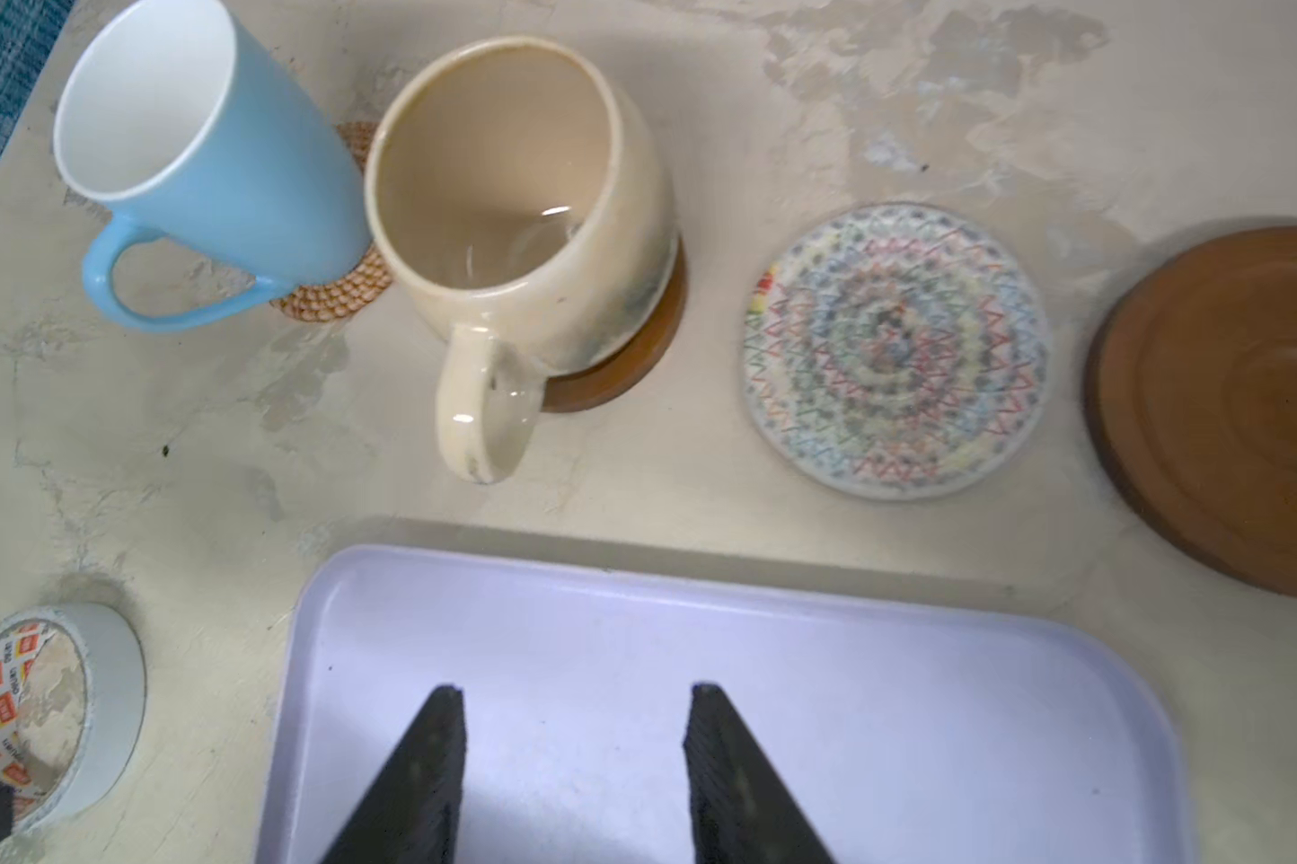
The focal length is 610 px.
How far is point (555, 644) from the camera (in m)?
0.242
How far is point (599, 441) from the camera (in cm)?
25.8
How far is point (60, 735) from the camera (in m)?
0.300
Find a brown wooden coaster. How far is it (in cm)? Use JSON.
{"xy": [1265, 380], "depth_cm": 19.3}
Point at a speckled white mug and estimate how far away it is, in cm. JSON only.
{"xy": [528, 103], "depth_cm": 21.1}
